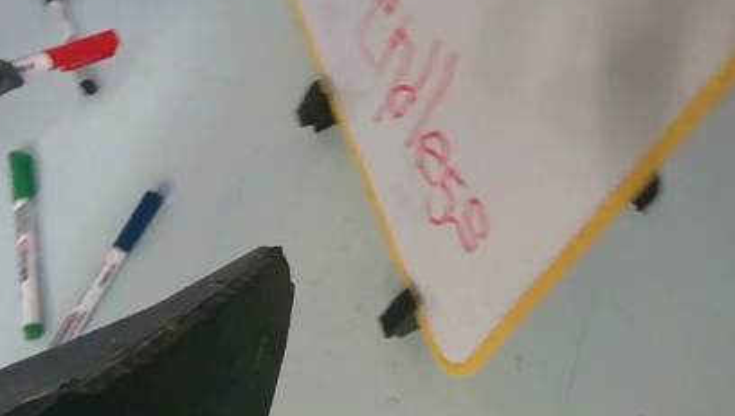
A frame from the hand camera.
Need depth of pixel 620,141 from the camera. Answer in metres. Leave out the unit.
0.276

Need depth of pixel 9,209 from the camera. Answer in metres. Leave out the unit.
0.580

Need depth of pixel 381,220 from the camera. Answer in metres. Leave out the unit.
0.447

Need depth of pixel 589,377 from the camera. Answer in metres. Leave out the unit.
0.391

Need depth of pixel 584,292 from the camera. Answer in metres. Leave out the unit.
0.409

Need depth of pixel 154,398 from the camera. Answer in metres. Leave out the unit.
0.101

